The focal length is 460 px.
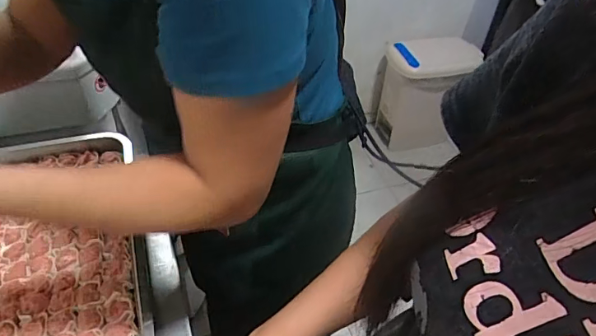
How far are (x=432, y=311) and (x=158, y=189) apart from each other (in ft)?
0.826

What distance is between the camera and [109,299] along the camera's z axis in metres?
0.527

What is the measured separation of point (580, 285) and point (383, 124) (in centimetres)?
183.1

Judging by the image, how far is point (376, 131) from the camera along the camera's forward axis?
1.990 m

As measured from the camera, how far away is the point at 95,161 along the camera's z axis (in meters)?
0.687

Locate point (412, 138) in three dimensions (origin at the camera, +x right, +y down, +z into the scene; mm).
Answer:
(471, -120, 1886)

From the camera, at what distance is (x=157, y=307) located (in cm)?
59.0

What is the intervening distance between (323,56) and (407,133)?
4.689ft

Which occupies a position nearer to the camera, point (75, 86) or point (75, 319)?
point (75, 319)

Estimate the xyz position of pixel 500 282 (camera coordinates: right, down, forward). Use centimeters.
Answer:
(9.0, 5.1, 20.6)

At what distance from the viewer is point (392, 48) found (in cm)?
176.2

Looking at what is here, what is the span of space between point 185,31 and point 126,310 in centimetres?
33.9

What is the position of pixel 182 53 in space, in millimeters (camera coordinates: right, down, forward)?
(-86, -85, 343)

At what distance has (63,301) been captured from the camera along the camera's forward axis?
52.0 centimetres

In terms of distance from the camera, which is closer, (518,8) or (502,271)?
(502,271)

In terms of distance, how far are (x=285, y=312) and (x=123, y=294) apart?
21.7cm

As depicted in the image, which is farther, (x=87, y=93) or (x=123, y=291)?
(x=87, y=93)

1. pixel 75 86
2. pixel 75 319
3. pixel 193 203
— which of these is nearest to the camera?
pixel 193 203

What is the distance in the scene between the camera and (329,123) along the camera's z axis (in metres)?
0.556

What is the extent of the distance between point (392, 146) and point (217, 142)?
1.607 m

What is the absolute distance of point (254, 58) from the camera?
13.66 inches

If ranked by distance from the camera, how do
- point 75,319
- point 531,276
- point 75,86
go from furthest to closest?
1. point 75,86
2. point 75,319
3. point 531,276

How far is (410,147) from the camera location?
6.281 ft
